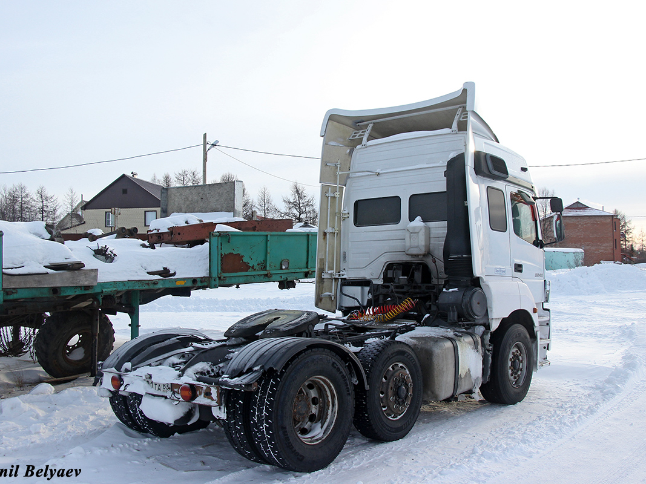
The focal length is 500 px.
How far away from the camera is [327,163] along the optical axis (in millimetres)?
6637

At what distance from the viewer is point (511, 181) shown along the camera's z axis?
20.3 ft

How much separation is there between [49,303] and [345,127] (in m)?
4.45

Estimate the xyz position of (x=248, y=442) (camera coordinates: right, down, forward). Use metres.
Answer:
(-0.53, 1.43, 3.55)

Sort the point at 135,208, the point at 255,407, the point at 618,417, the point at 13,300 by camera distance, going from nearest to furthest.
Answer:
the point at 255,407, the point at 618,417, the point at 13,300, the point at 135,208

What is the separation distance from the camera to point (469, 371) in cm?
518

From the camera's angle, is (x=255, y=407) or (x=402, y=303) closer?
(x=255, y=407)

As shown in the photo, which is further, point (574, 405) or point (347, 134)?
point (347, 134)

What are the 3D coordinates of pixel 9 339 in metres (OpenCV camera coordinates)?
(-5.68, 1.77, 9.14)

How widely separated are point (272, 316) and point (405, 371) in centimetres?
137

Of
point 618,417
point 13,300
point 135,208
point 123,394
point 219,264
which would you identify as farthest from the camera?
point 135,208

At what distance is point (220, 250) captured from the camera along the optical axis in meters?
7.50

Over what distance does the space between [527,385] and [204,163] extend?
23.2 m

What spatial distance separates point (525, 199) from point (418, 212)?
1.55m

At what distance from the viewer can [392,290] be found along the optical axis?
609 centimetres

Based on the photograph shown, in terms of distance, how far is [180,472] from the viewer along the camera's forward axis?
12.3 ft

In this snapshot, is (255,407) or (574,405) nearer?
(255,407)

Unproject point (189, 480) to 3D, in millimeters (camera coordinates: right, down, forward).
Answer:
(-969, 1727, 3629)

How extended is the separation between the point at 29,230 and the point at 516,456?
242 inches

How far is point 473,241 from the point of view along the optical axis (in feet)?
17.3

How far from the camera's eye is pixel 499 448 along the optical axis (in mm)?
4160

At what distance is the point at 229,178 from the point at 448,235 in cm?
6113

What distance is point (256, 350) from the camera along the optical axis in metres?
3.66
